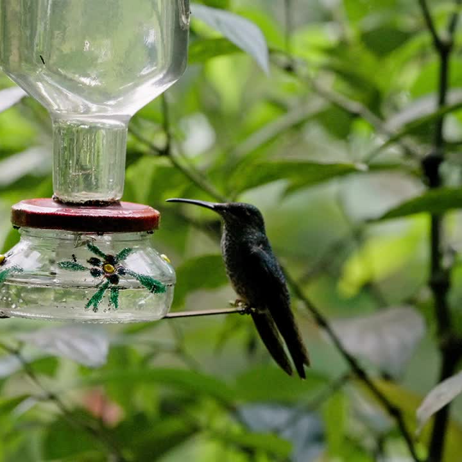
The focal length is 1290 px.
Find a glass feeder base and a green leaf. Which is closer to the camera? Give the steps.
Glass feeder base: at (76, 300), depth ≈ 60.1 cm
Green leaf: at (289, 173), depth ≈ 70.2 cm
Depths: 60.1 < 70.2
Closer: glass feeder base
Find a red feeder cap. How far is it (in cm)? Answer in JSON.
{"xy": [84, 216], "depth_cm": 58.4}
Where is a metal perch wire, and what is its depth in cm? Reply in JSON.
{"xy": [1, 316], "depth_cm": 60.1}
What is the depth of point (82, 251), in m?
0.614
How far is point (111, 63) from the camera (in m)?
0.713
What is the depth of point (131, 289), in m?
0.605
